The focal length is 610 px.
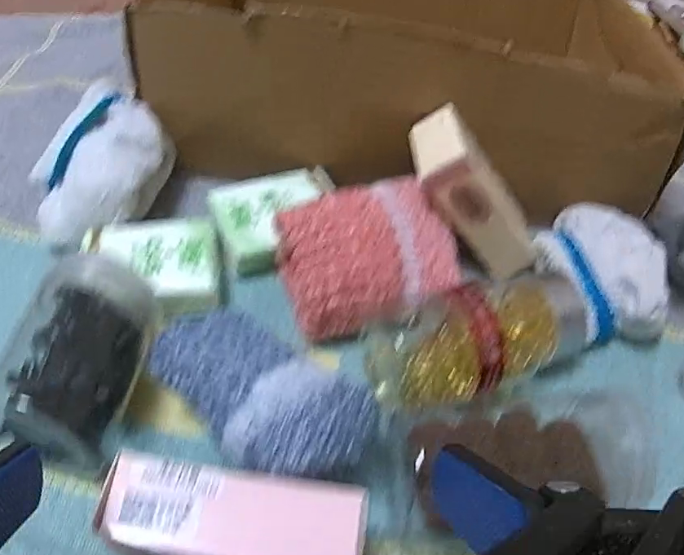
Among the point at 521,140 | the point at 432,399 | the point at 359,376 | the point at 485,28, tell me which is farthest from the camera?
the point at 485,28

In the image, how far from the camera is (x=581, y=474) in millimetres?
187

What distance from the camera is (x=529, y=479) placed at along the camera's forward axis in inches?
7.23

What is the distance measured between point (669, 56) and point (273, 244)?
0.24 meters

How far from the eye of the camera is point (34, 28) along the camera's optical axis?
0.48m

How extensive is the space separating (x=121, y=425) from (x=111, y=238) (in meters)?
0.09

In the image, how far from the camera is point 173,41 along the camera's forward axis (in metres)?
0.28

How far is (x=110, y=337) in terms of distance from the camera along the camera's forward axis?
21.1 centimetres

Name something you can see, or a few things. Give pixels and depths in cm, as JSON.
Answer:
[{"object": "dark-filled jar", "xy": [78, 361], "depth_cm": 20.1}, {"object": "pink box", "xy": [237, 520], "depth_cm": 16.6}]

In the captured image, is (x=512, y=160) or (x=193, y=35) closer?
(x=193, y=35)

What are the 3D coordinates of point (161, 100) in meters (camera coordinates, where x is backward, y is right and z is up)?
(-0.302, -0.093, 0.095)

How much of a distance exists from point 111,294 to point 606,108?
0.24 metres

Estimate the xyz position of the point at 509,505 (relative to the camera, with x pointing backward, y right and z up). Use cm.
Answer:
(-10.3, 3.2, -4.1)

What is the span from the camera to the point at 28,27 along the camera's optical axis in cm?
48.4

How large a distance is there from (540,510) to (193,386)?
13.2 centimetres

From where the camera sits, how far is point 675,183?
39.0 cm

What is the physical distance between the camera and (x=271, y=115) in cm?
29.9

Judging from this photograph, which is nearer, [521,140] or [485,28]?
[521,140]
